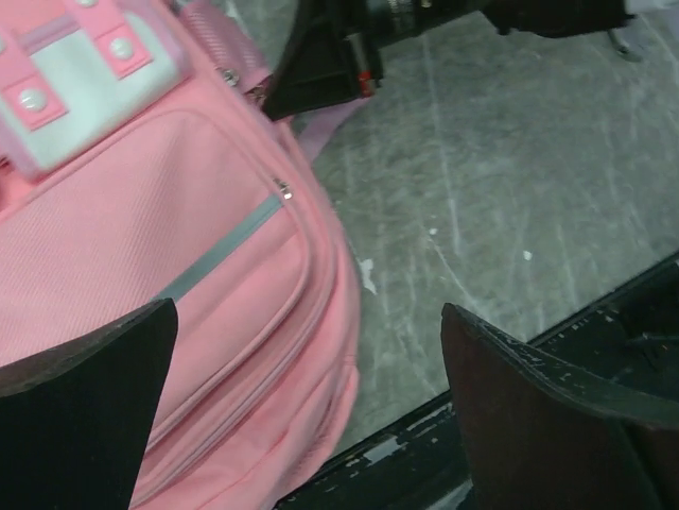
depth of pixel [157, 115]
278 millimetres
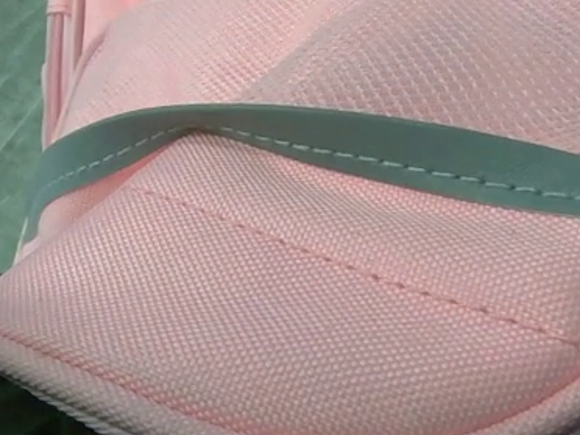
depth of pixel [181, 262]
100 millimetres
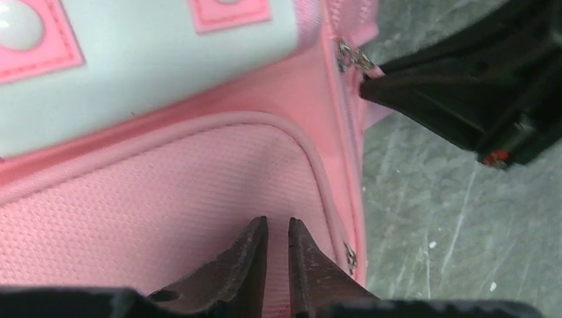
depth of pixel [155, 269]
130 millimetres
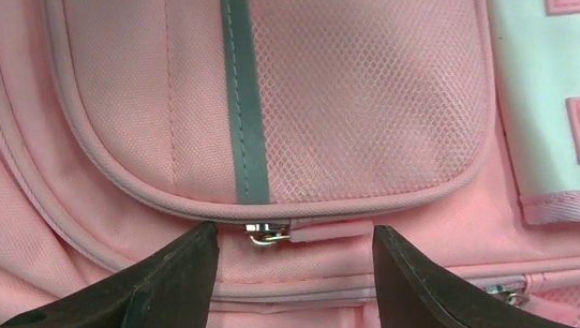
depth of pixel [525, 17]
169 millimetres
